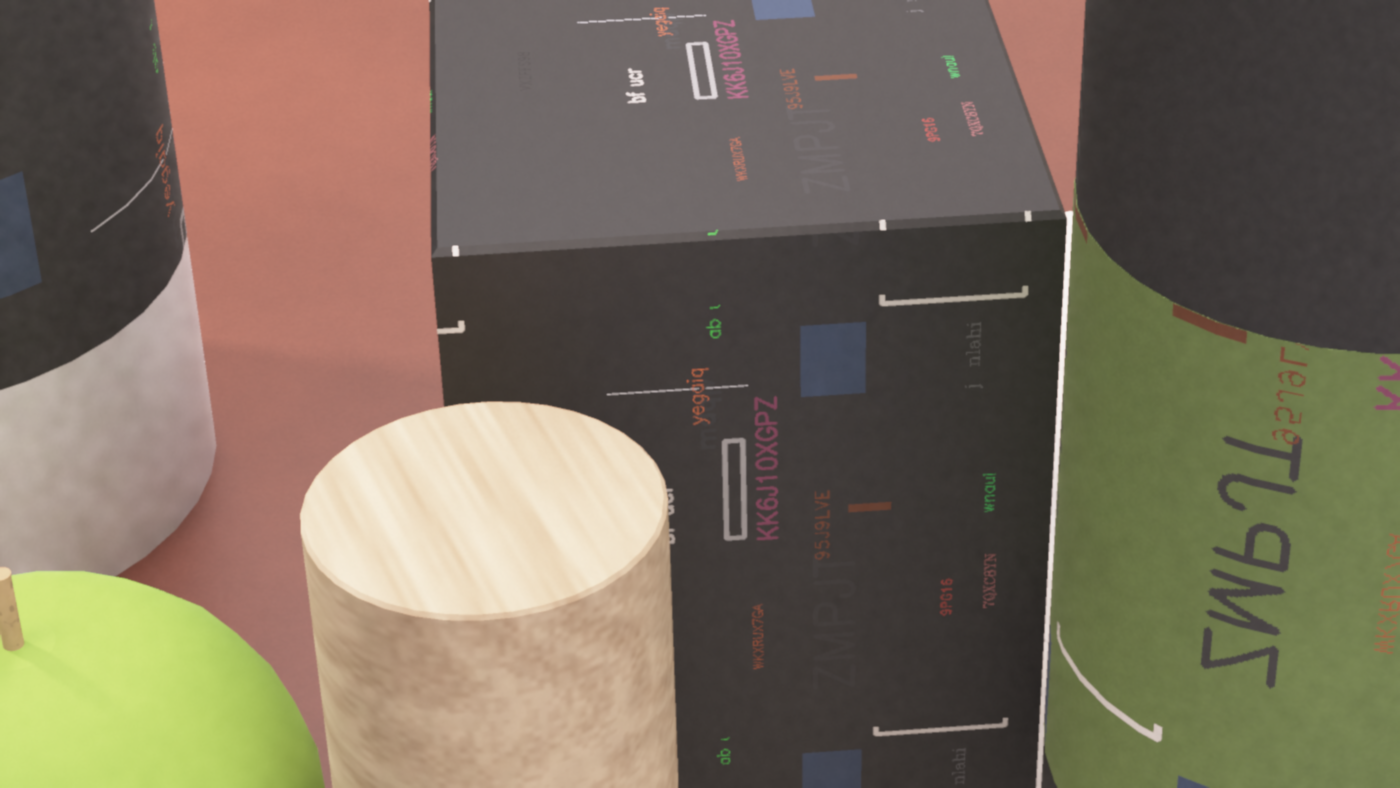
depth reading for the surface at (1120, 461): 0.305m
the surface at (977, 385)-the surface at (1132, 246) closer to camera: the surface at (1132, 246)
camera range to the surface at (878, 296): 0.342m
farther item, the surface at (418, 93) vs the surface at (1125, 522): the surface at (418, 93)
